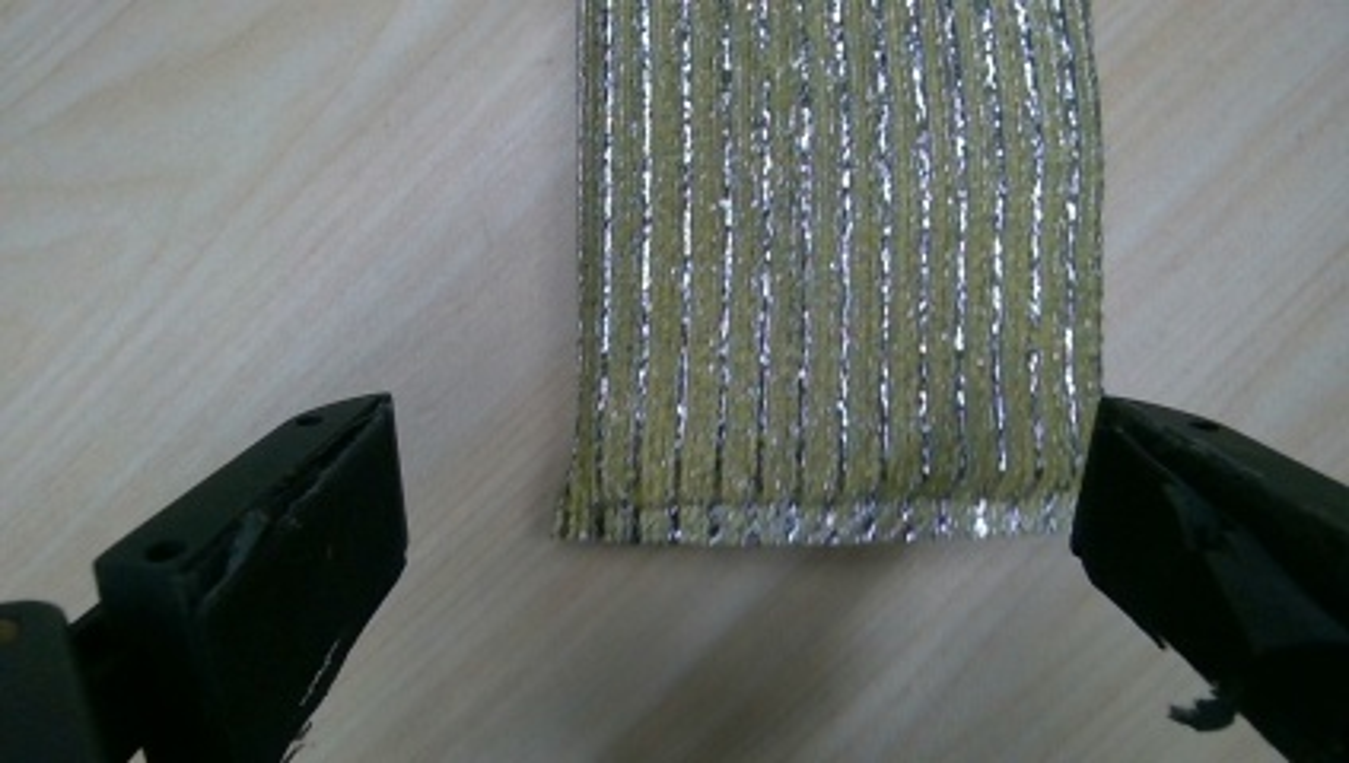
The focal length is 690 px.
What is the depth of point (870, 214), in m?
0.12
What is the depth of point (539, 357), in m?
0.13
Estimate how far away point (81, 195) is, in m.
0.13
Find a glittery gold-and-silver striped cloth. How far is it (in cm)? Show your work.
Position in the image: (841, 147)
Edge pixels: (583, 271), (1099, 271)
Size in pixels = 1099 - 583 = 516 px
True size ≈ 9.3 cm
Distance from the camera = focal length * true size / size in pixels = 690 * 9.3 / 516 = 12.4 cm
